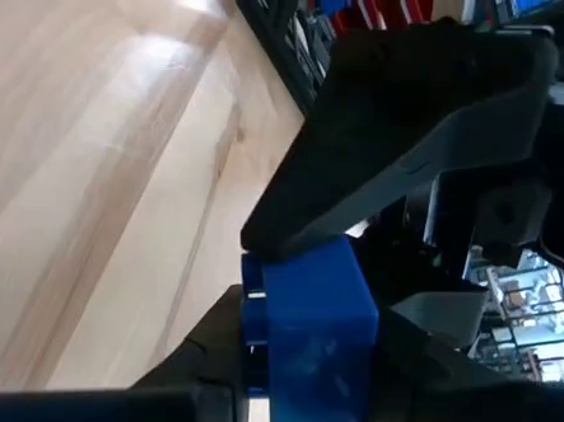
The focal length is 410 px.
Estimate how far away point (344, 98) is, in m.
0.110
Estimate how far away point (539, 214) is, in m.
0.136
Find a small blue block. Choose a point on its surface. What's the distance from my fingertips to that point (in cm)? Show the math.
Where the fingertips would meet: at (289, 301), depth ≈ 10.9 cm
Small blue block: at (321, 309), depth ≈ 7.4 cm
Forward = object depth - fingertip depth = 7.4 - 10.9 = -3.5 cm
Right of the fingertips ≈ 0.2 cm
Down from the fingertips ≈ -0.4 cm
Total distance = √(forward² + right² + down²) = √((-3.5)² + 0.2² + (-0.4)²) = 3.5 cm
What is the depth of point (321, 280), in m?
0.080
